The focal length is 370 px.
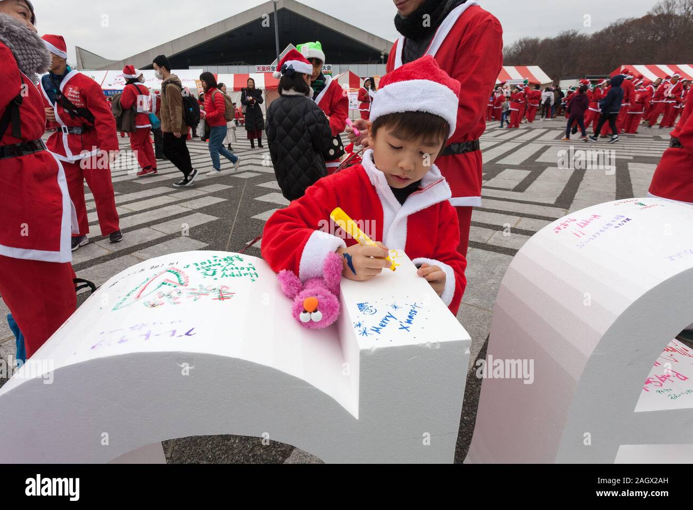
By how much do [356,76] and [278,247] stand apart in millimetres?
16352

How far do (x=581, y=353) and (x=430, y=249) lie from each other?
52 centimetres

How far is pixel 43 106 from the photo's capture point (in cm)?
174

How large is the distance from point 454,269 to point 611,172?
7129 mm

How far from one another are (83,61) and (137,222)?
23367 mm

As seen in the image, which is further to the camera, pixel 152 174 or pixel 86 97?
pixel 152 174

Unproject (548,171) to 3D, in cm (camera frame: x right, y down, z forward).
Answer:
(369, -152, 677)

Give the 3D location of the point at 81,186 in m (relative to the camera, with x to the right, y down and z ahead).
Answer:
(-2.43, -0.62, 3.39)

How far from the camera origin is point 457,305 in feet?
4.10

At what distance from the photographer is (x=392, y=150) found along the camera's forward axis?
1087 mm

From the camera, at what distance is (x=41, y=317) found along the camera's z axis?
173 centimetres

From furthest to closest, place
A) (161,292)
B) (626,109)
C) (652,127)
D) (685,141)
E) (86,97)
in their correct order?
(652,127), (626,109), (86,97), (685,141), (161,292)

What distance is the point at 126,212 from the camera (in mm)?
4914

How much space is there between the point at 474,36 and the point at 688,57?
43715mm

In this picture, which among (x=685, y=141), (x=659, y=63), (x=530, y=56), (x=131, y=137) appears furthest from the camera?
(x=530, y=56)

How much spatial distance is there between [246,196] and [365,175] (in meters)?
4.61

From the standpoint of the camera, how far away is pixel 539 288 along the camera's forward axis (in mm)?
1172

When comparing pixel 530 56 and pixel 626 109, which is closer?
pixel 626 109

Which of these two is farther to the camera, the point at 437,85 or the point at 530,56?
the point at 530,56

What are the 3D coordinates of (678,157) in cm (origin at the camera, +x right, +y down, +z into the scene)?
(205, -60, 228)

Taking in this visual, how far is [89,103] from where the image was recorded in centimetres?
318

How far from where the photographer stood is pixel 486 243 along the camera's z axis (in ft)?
11.7

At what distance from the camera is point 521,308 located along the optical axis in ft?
4.05
